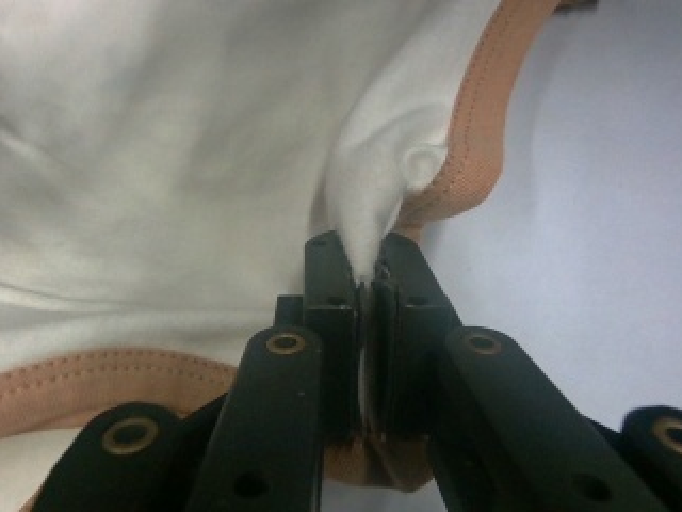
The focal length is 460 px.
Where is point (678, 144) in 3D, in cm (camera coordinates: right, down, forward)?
(9.0, -3.0, 12.9)

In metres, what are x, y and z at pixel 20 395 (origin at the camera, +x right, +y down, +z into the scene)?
(-0.078, 0.034, 0.107)

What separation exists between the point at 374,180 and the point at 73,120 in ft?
0.389

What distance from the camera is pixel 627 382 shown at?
0.111 m

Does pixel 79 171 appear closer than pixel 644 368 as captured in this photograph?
No

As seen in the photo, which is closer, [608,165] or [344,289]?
[344,289]

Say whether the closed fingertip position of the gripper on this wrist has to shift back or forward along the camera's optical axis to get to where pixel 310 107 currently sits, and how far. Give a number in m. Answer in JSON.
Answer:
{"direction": "forward", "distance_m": 0.045}

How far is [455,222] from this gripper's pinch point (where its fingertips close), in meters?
0.030

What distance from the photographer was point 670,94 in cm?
13.4

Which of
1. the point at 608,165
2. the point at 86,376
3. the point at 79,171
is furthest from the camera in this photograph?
the point at 79,171

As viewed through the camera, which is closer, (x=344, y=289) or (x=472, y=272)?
(x=344, y=289)

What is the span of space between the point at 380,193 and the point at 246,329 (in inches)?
1.91

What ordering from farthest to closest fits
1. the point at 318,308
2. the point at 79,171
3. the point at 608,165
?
1. the point at 79,171
2. the point at 608,165
3. the point at 318,308

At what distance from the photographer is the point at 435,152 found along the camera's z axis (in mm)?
114

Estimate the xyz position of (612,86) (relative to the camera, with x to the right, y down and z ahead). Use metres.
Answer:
(0.078, -0.049, 0.137)

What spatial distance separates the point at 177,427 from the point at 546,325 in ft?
0.305

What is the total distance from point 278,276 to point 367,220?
0.116 feet

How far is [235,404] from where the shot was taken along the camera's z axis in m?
0.060

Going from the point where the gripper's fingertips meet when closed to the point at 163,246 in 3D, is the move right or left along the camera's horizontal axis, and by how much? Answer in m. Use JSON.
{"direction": "left", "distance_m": 0.056}

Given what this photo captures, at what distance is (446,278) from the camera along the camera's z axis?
0.411ft

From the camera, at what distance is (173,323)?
0.119 metres

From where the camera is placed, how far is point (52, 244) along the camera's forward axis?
0.452ft

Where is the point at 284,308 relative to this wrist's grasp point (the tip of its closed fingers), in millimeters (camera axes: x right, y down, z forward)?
(-14, 3, -24)

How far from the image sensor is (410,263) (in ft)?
0.302

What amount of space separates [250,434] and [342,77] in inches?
5.25

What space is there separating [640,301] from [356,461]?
80mm

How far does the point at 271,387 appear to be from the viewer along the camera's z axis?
6.3cm
